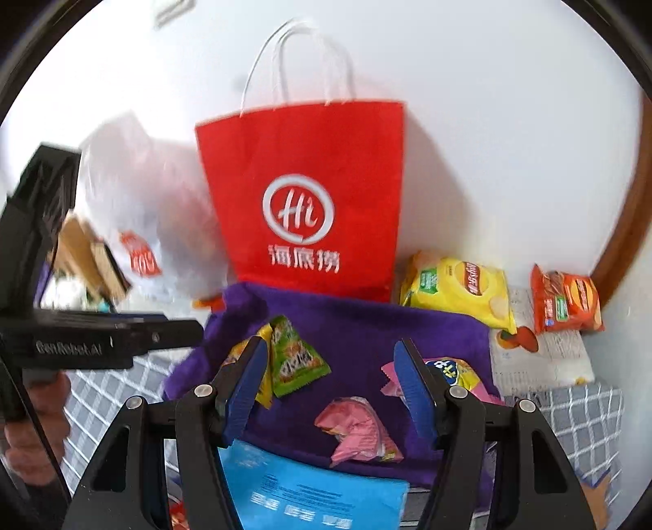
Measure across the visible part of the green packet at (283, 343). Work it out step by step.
Actual span ~ 8.3 cm
Endpoints: (271, 319), (304, 385)
Span in pixels = sqrt((304 - 271)**2 + (385 - 319)**2) = 74 px
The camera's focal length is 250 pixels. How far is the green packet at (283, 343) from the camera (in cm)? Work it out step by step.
Distance = focal length * actual span / span in pixels = 250 * 8.3 / 74 = 28.0 cm
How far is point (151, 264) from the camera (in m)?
0.32
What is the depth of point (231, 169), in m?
0.25
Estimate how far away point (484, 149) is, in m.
0.26
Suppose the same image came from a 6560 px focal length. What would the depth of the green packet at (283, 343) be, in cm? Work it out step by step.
Distance = focal length * actual span / span in pixels = 6560 * 8.3 / 74 = 735.8 cm
